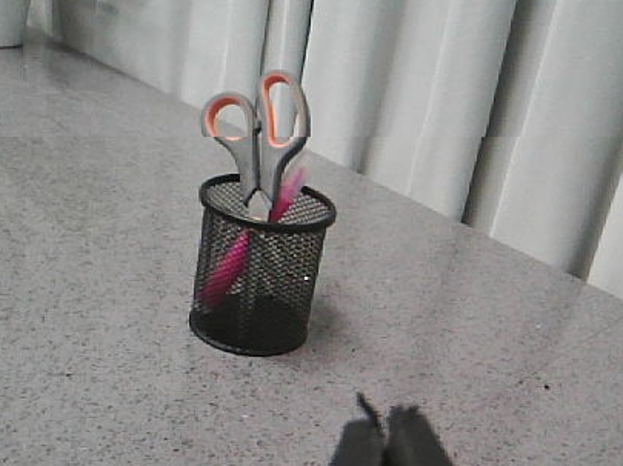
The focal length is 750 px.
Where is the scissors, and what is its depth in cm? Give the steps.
Pixel: (260, 154)
Edges: (235, 159), (308, 117)
Apparent size = sqrt((308 - 235)^2 + (159 - 117)^2) = 84 px
Real size: about 5.8 cm
Depth = focal length * real size / apparent size = 750 * 5.8 / 84 = 51.8 cm
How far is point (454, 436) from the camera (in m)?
0.468
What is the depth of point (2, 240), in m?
0.564
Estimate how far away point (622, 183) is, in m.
0.728
